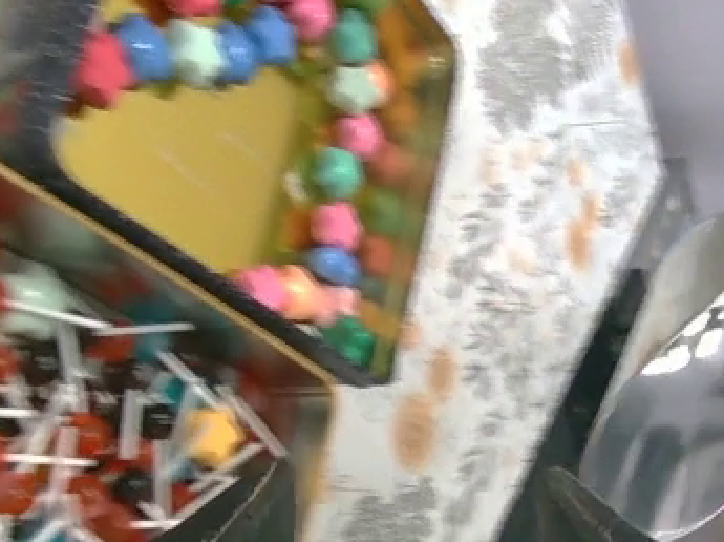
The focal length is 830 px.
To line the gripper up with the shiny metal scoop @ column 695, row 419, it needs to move 6.0 centimetres right.
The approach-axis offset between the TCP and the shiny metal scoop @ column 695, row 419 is 2.6 centimetres.
